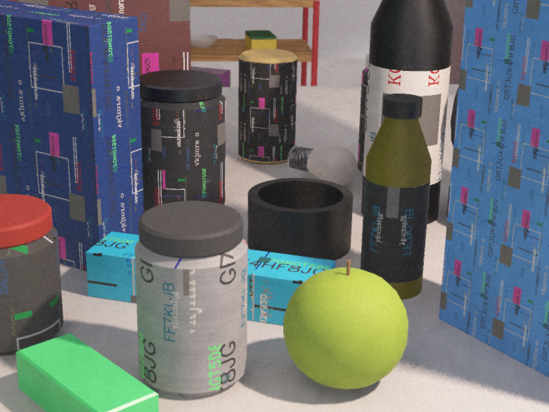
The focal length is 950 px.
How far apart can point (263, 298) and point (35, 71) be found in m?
0.26

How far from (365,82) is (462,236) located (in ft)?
1.20

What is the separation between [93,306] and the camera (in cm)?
73.4

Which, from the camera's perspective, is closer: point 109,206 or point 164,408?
point 164,408

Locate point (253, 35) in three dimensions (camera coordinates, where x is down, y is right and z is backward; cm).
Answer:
(-43.7, -5.4, -244.1)

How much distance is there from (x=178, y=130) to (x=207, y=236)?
1.047 ft

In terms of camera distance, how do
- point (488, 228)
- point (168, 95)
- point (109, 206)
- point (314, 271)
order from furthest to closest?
point (168, 95)
point (109, 206)
point (314, 271)
point (488, 228)

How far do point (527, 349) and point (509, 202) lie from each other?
0.338ft

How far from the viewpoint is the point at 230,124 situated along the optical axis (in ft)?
4.09

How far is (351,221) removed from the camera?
84.0 cm

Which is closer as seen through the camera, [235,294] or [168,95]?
[235,294]

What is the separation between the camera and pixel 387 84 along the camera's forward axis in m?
0.87

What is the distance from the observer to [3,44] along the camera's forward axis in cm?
77.2

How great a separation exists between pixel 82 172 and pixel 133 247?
0.07 meters

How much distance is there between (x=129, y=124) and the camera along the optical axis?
0.78m

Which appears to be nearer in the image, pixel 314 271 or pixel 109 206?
pixel 314 271

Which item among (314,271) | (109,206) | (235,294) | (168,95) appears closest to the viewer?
(235,294)

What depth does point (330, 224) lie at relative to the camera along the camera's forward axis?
812 millimetres

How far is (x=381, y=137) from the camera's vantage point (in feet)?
2.38

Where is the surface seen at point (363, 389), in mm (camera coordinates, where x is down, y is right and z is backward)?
(121, 58, -625)

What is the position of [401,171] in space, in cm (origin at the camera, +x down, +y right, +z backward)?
(-2.6, 9.6, -71.8)

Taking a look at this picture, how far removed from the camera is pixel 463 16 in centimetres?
230.8

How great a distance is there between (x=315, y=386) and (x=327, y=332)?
58mm
